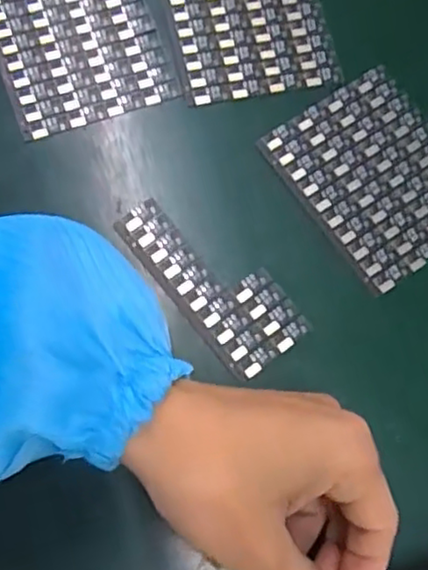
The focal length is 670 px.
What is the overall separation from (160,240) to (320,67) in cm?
12.9

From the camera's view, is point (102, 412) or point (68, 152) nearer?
point (102, 412)

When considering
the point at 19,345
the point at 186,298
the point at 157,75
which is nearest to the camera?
the point at 19,345

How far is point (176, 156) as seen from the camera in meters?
0.343

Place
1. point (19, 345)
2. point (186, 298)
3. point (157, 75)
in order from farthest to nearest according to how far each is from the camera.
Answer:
point (157, 75) → point (186, 298) → point (19, 345)

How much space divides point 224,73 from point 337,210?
9.4cm

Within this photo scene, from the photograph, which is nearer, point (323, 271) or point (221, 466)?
point (221, 466)

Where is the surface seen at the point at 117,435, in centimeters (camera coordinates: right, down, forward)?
(-3.2, 5.1, 22.0)

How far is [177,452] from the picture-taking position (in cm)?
22.0

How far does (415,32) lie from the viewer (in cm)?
71.6

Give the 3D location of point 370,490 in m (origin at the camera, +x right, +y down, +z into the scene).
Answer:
(0.056, 0.074, 0.238)

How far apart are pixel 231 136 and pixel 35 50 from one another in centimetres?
11.1

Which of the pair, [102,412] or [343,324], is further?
[343,324]

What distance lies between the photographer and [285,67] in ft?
1.190

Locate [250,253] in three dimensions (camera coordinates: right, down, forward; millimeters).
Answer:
(18, -15, 333)

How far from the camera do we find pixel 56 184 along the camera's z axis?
325 millimetres

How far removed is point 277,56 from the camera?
36.4cm

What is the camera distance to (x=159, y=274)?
0.321 meters

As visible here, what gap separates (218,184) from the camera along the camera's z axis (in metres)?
0.340

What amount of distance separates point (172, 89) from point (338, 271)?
0.416 ft

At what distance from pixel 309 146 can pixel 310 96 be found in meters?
0.029

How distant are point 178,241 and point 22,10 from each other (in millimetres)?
151

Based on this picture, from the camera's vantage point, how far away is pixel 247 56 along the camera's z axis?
1.190 feet
